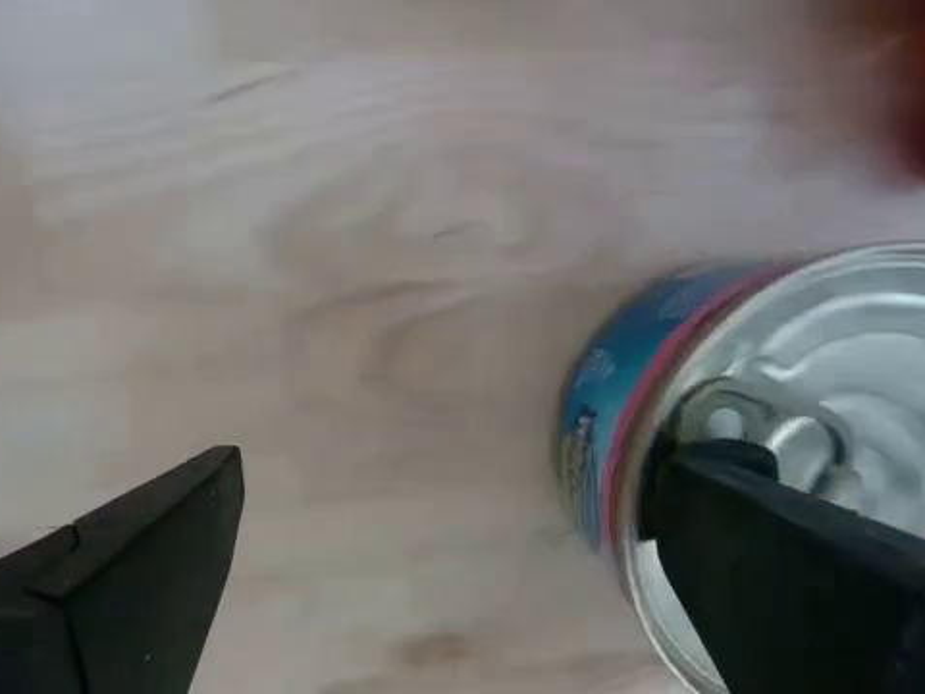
How far am I from the silver tin can, measured at the fingertips?
7.2 centimeters

